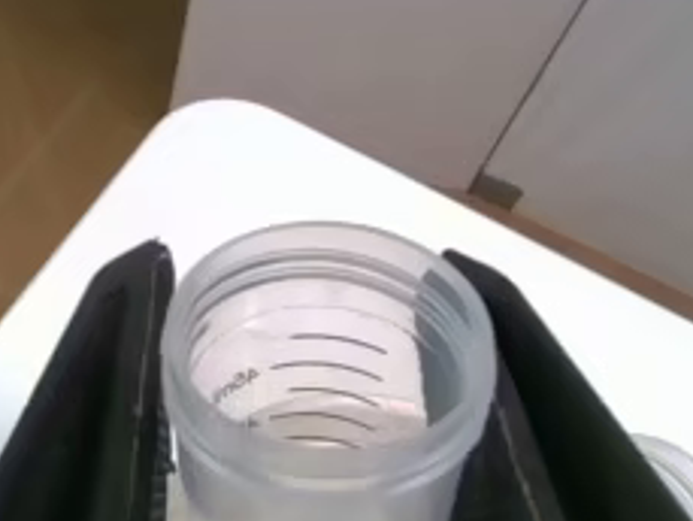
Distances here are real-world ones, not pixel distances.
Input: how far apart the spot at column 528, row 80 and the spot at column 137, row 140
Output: The distance separating the spot at column 528, row 80 and the spot at column 137, row 140 is roughly 47.6 centimeters.
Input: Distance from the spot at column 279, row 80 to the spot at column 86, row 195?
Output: The spot at column 86, row 195 and the spot at column 279, row 80 are 27.2 centimeters apart.
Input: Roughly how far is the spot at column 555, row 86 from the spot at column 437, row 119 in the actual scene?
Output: Taking depth into account, the spot at column 555, row 86 and the spot at column 437, row 119 are 13.7 centimeters apart.
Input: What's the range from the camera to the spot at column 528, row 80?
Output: From the lens, the spot at column 528, row 80 is about 114.4 centimeters away.
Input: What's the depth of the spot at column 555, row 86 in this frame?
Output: The spot at column 555, row 86 lies at roughly 114.5 centimeters from the camera.
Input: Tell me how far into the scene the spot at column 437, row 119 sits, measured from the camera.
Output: From where the picture was taken, the spot at column 437, row 119 is about 119.7 centimeters away.
